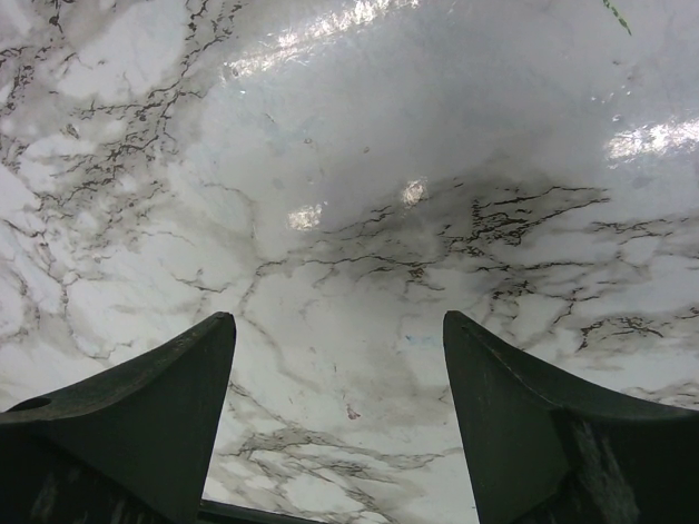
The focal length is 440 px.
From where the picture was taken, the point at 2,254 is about 10.2 inches away.
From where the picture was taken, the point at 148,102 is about 6.6 inches away.
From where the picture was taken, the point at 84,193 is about 8.1 inches away.
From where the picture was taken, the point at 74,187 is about 8.1 inches away.
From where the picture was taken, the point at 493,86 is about 4.8 inches away.
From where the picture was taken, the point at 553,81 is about 4.6 inches away.
